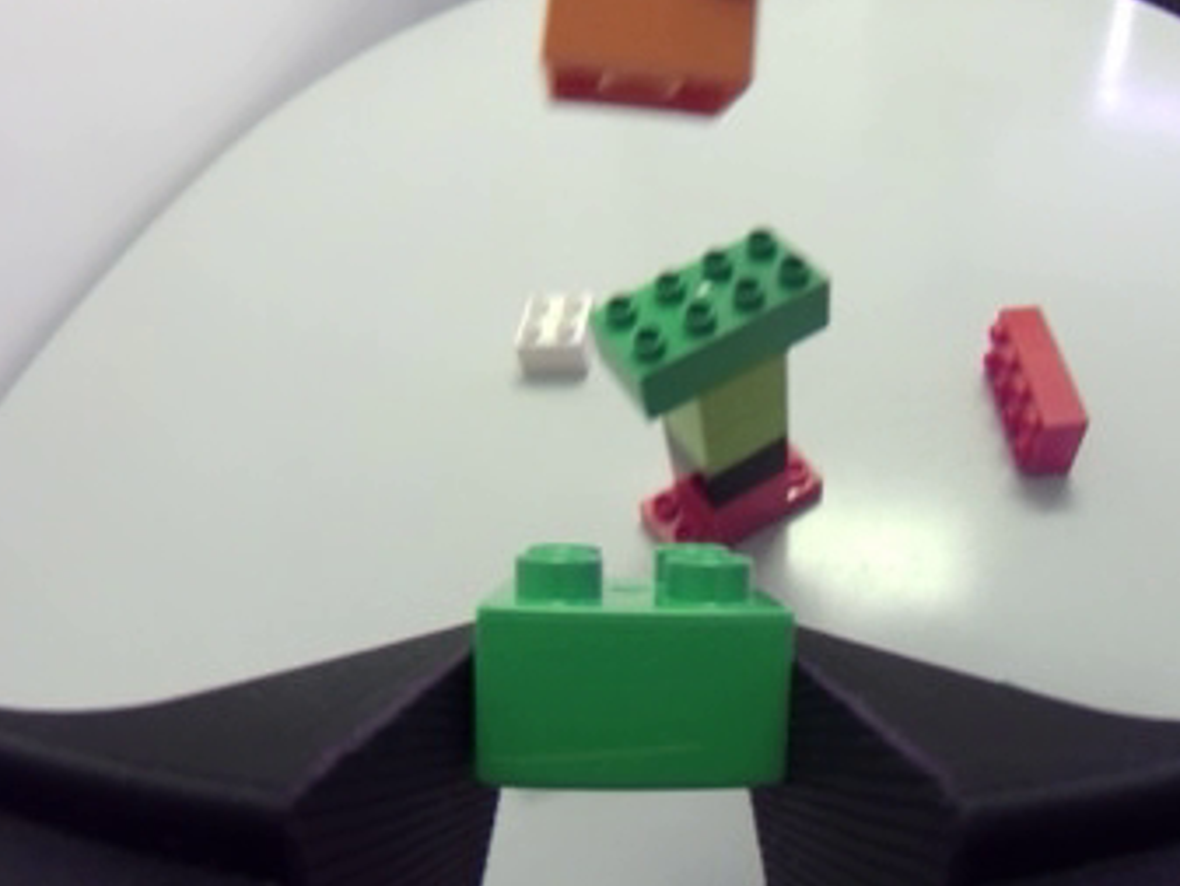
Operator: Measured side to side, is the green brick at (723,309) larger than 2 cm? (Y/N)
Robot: Y
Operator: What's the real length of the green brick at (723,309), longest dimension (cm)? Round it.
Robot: 6 cm
